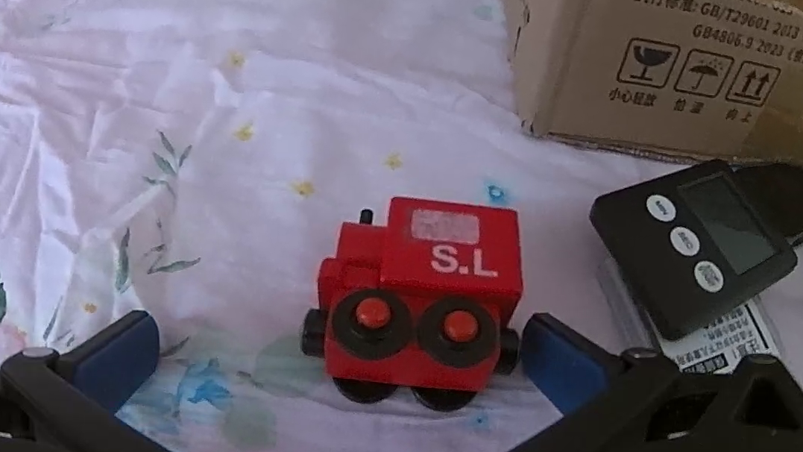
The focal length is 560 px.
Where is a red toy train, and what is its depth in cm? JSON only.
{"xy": [420, 296], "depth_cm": 12.8}
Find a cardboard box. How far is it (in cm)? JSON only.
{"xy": [684, 20], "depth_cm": 15.1}
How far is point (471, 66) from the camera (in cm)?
22.8
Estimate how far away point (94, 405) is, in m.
0.076
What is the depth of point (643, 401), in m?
0.074
